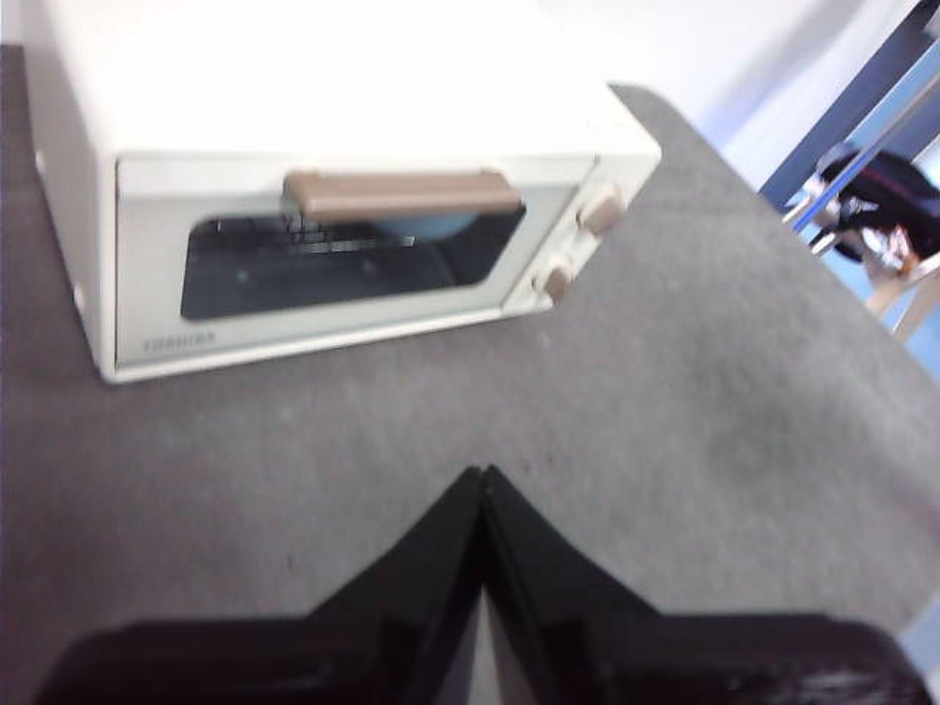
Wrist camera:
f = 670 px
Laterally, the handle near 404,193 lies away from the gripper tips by 4.2 cm left.
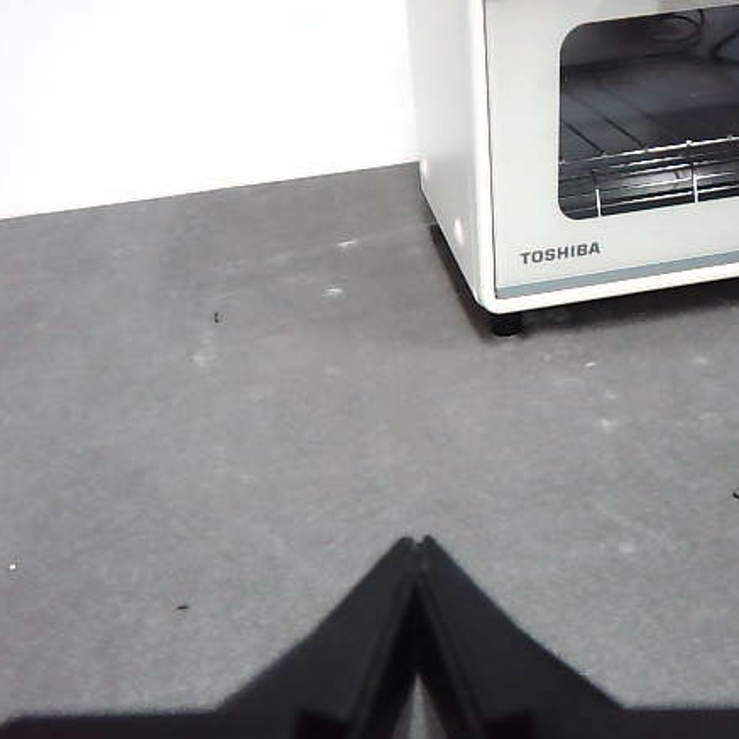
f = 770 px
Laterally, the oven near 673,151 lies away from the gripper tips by 12.5 cm right.
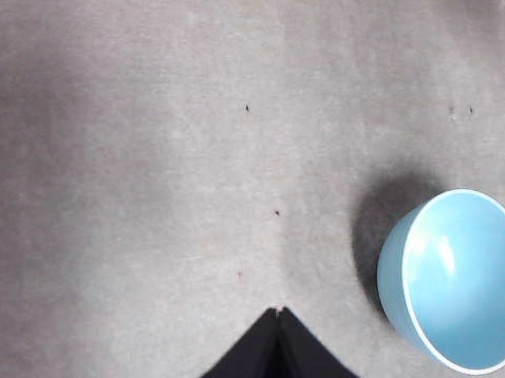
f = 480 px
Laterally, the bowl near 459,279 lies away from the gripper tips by 14.1 cm right.
